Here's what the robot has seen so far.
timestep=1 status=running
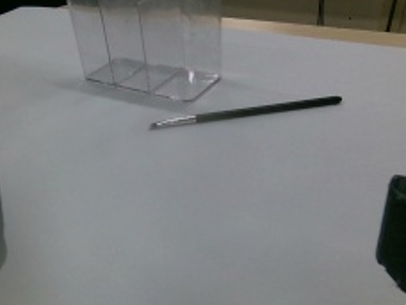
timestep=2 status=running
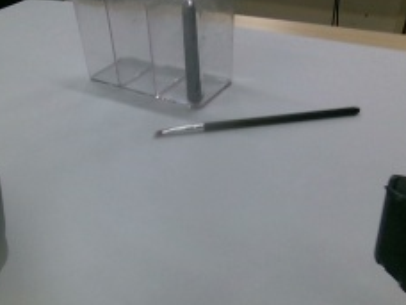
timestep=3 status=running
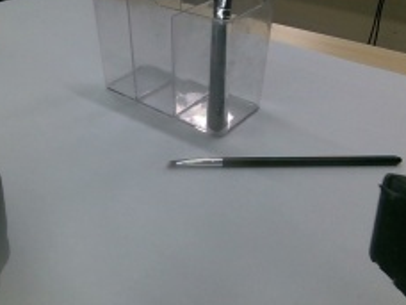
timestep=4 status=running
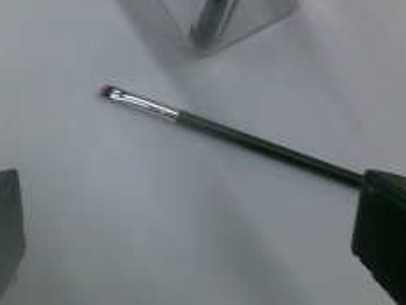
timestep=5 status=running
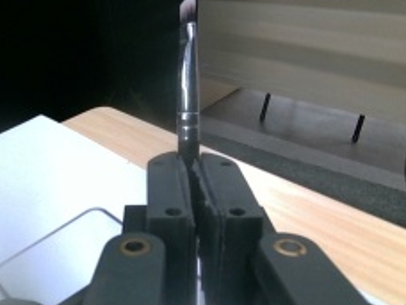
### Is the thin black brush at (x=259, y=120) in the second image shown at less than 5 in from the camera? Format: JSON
{"estimate": false}

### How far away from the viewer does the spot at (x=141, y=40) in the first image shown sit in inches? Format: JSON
{"estimate_in": 12.3}

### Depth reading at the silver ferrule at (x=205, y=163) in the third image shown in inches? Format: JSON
{"estimate_in": 10.2}

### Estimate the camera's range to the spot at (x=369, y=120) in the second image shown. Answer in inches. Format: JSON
{"estimate_in": 11.4}

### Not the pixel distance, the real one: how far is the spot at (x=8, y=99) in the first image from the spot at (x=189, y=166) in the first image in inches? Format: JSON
{"estimate_in": 8.3}

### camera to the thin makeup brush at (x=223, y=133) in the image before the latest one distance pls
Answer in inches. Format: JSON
{"estimate_in": 6.6}

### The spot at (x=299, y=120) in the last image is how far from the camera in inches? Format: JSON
{"estimate_in": 73.6}

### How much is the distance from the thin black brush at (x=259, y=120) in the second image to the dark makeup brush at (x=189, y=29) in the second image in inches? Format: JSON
{"estimate_in": 3.2}

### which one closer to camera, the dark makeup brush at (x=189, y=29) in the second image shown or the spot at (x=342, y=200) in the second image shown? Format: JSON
{"estimate": "spot at (x=342, y=200) in the second image shown"}

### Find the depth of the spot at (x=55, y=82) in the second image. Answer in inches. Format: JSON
{"estimate_in": 14.2}

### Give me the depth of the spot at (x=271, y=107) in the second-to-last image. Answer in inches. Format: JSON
{"estimate_in": 6.9}

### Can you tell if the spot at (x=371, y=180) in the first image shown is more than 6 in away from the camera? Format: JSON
{"estimate": true}

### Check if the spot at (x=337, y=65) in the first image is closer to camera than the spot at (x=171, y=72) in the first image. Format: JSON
{"estimate": false}

